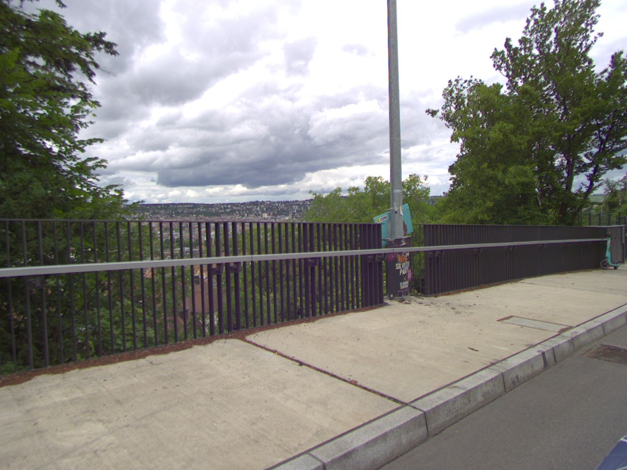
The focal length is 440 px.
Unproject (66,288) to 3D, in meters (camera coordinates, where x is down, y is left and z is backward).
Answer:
(0.98, 4.70, -8.03)

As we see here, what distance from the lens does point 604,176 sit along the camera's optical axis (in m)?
15.4

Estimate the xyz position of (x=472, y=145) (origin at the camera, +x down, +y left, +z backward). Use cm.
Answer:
(-270, -493, -1395)

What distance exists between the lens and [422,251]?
8374mm

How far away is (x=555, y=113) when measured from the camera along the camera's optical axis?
1423 cm

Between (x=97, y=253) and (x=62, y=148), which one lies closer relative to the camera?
(x=62, y=148)

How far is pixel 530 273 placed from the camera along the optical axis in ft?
37.9

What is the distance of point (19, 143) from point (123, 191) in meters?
2.71

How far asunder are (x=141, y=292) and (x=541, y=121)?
1306 cm

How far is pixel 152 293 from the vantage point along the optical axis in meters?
11.5

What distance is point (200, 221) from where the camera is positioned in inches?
192

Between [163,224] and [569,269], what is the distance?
13091 millimetres

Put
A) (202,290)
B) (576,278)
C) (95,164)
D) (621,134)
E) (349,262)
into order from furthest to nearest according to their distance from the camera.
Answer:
(202,290), (621,134), (576,278), (95,164), (349,262)

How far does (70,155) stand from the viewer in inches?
335

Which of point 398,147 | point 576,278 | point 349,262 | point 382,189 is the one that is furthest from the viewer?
point 382,189

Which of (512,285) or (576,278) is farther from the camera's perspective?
(576,278)

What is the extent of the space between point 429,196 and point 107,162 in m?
31.6

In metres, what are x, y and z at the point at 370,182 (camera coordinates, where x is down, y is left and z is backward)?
(-4.21, -4.68, -36.56)

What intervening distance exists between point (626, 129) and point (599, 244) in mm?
3875

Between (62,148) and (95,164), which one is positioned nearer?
(62,148)

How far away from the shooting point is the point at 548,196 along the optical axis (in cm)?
1586

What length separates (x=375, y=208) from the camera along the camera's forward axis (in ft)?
119

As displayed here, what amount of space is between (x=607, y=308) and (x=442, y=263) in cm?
261
